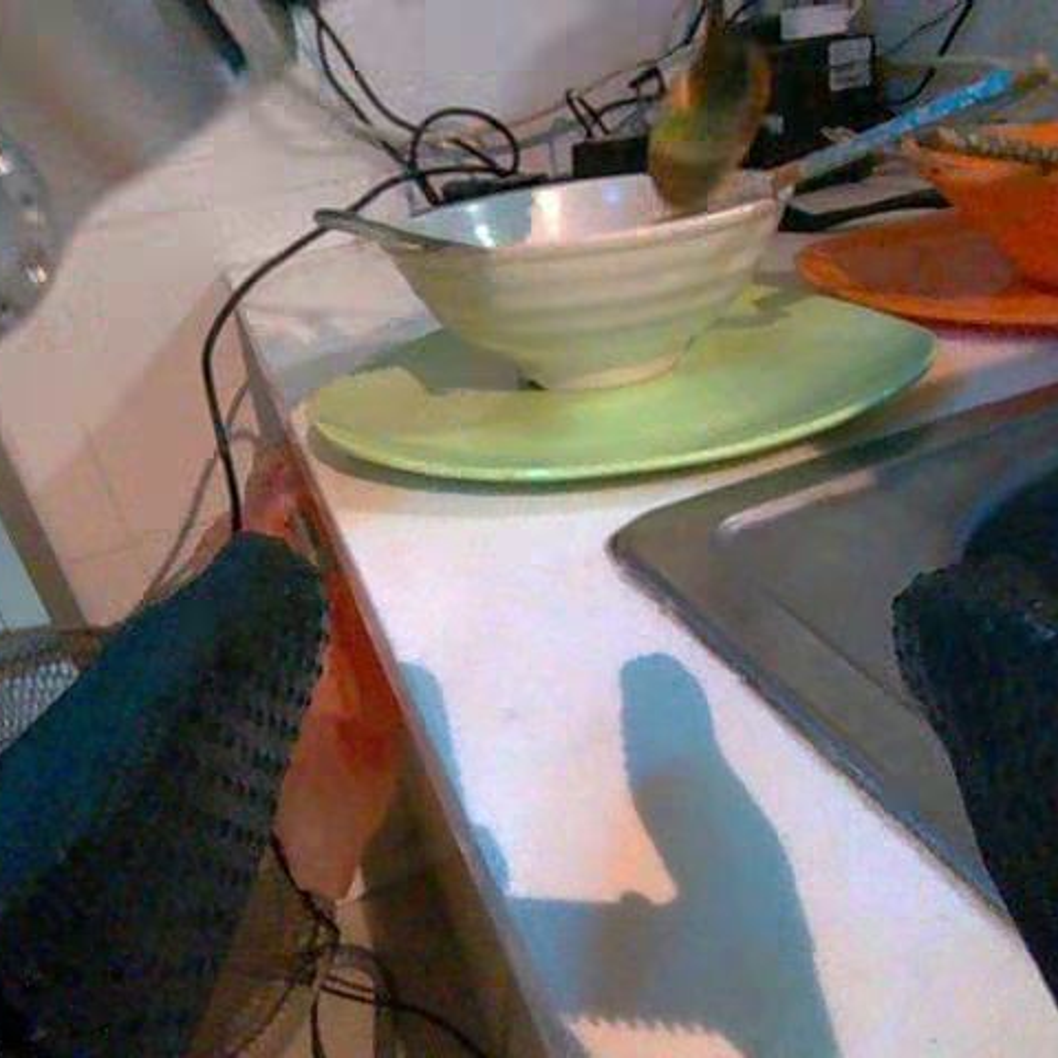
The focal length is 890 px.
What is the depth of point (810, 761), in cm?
16.2
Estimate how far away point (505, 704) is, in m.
0.194
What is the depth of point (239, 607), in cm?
8.1
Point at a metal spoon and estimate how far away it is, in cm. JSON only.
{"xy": [702, 137], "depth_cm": 29.7}
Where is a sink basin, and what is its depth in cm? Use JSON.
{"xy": [818, 563], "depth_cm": 22.4}
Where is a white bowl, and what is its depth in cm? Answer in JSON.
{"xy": [598, 285], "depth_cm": 28.5}
